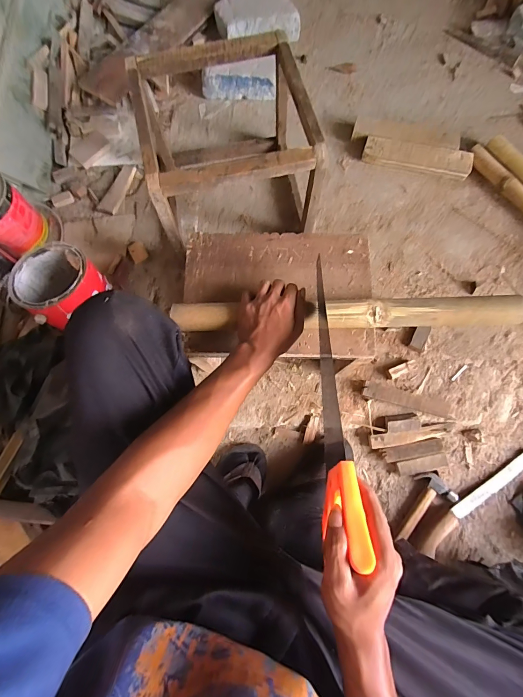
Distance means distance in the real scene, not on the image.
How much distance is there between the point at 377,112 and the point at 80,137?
81.1 cm

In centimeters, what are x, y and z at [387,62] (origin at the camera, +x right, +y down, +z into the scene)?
(35.9, -81.9, 94.5)

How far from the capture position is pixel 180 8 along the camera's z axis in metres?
0.944

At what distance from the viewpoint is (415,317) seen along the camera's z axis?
1.645 feet

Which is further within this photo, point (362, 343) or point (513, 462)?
point (513, 462)

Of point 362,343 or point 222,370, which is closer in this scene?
point 222,370

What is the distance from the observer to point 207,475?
0.395 m

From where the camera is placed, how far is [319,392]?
0.734m

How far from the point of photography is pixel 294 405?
73.5 cm

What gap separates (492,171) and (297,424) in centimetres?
78.5

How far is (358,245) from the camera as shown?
0.583 metres

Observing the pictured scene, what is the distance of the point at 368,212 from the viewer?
84.0cm

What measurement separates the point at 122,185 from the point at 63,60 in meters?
0.425

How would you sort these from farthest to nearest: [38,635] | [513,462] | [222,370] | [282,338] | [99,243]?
1. [99,243]
2. [513,462]
3. [282,338]
4. [222,370]
5. [38,635]

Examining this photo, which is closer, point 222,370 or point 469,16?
point 222,370

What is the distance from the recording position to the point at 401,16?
97.9 cm

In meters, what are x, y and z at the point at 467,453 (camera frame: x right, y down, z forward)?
(0.456, 0.233, 0.733)

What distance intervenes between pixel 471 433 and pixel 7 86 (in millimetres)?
1392

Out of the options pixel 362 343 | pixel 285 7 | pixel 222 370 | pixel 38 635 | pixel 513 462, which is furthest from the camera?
pixel 285 7

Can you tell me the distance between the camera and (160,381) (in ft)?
1.312

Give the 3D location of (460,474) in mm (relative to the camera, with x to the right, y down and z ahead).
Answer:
(435, 276, 724)

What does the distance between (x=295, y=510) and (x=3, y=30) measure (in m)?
1.343

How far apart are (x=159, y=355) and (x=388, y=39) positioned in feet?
3.877
